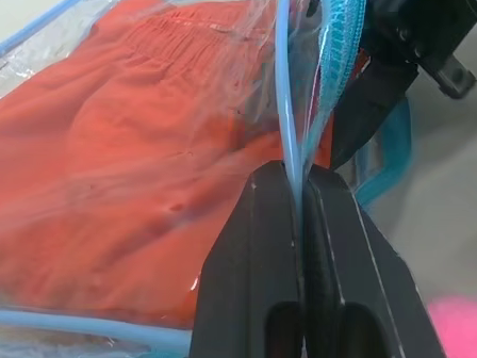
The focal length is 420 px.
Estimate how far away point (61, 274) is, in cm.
12.5
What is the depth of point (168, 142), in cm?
14.2
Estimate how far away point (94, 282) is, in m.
0.118
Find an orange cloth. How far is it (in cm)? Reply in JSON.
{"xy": [71, 227], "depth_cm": 13.2}
